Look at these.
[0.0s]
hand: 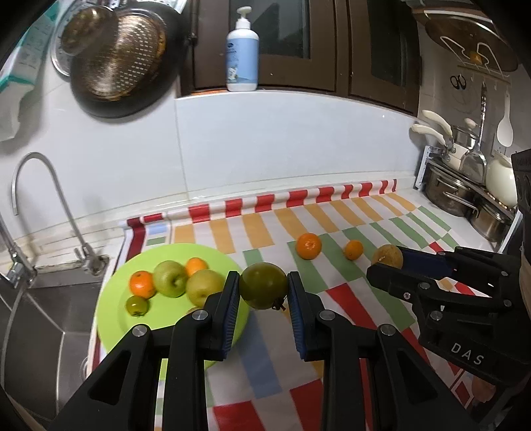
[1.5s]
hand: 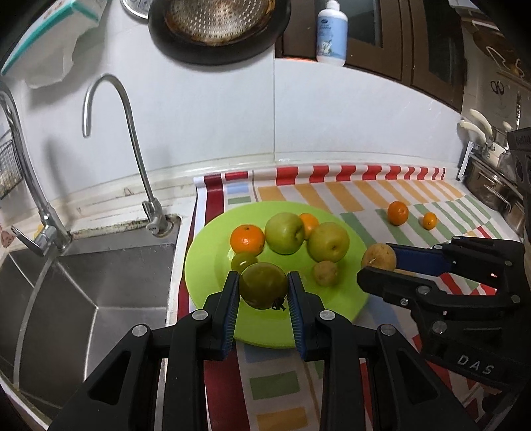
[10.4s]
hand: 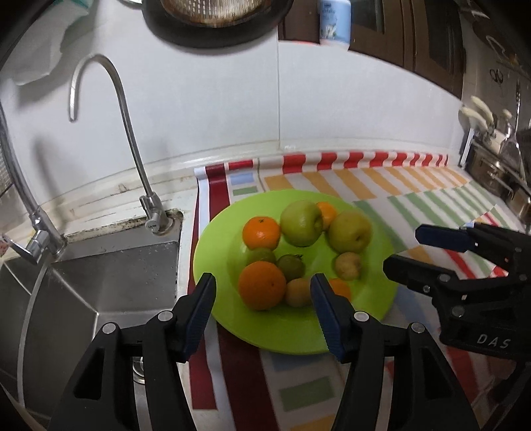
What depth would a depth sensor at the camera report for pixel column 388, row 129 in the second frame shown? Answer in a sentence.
The distance from the camera to pixel column 388, row 129 in the second frame shown is 37.6 centimeters.
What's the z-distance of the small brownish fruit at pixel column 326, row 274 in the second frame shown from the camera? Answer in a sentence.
The depth of the small brownish fruit at pixel column 326, row 274 in the second frame shown is 20.1 centimeters.
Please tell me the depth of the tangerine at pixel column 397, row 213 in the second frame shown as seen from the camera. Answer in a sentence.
In camera coordinates, the tangerine at pixel column 397, row 213 in the second frame shown has a depth of 28.4 centimeters.
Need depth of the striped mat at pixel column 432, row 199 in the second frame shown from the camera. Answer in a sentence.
The photo places the striped mat at pixel column 432, row 199 in the second frame shown at a depth of 37.3 centimeters.
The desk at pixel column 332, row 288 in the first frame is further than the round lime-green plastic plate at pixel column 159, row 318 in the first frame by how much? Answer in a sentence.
Subtracting the depth of the round lime-green plastic plate at pixel column 159, row 318 in the first frame from that of the desk at pixel column 332, row 288 in the first frame gives 5.1 centimeters.
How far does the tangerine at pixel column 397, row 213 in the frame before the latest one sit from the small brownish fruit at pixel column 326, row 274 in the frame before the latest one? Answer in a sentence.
Between the small brownish fruit at pixel column 326, row 274 in the frame before the latest one and the tangerine at pixel column 397, row 213 in the frame before the latest one, the distance is 19.0 centimeters.
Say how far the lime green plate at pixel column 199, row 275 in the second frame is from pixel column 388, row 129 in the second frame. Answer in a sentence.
As the crow flies, the lime green plate at pixel column 199, row 275 in the second frame to pixel column 388, row 129 in the second frame is 48.8 centimeters.
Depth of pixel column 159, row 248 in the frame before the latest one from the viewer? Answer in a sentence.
Pixel column 159, row 248 in the frame before the latest one lies at roughly 29.8 centimeters from the camera.
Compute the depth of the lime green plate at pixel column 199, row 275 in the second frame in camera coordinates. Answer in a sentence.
Along the camera's viewing axis, the lime green plate at pixel column 199, row 275 in the second frame is 21.2 centimeters out.
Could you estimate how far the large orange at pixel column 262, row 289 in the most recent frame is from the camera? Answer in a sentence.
The large orange at pixel column 262, row 289 in the most recent frame has a depth from the camera of 15.3 centimeters.
